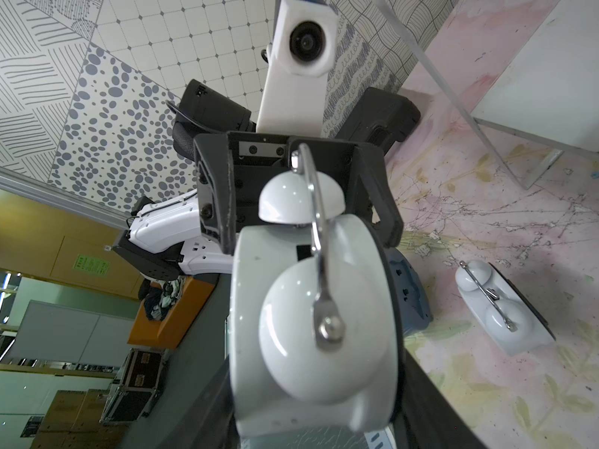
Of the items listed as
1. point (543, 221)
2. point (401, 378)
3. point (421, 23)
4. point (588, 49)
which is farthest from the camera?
point (421, 23)

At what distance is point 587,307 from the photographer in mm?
244

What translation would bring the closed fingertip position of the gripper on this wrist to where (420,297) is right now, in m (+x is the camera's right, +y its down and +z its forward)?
(0.179, 0.054, 0.278)

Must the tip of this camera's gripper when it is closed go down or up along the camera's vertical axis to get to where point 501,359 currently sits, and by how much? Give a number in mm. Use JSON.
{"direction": "down", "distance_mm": 100}

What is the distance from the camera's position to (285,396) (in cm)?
6.7

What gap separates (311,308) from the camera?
0.204 ft

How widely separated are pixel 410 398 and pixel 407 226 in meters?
0.432

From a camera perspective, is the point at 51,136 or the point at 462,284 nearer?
the point at 462,284

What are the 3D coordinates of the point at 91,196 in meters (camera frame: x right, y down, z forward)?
(-0.508, -0.063, 0.645)

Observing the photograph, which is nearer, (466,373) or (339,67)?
(466,373)

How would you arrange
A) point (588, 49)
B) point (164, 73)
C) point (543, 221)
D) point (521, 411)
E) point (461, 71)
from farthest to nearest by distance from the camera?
point (164, 73), point (461, 71), point (543, 221), point (521, 411), point (588, 49)

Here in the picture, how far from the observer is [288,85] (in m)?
0.168

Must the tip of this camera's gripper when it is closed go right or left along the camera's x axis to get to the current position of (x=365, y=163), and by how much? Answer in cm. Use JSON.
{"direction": "right", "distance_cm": 4.0}

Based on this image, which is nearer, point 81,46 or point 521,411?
point 521,411

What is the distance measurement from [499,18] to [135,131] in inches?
30.74

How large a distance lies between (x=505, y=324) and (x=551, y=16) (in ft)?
0.866

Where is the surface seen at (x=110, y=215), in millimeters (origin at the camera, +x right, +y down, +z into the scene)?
(-475, -21, 664)

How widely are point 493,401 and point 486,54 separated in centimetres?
52.9

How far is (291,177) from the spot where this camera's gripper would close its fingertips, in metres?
0.066

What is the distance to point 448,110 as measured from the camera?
1.553ft

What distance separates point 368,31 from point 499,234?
1.726ft

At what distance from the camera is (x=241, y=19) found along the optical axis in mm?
526

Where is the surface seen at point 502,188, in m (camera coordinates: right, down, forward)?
(0.296, -0.049, 0.349)

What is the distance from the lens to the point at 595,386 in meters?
0.225

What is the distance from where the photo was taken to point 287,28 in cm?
14.4

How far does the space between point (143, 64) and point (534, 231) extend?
0.729 meters

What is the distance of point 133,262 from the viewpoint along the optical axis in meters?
0.411
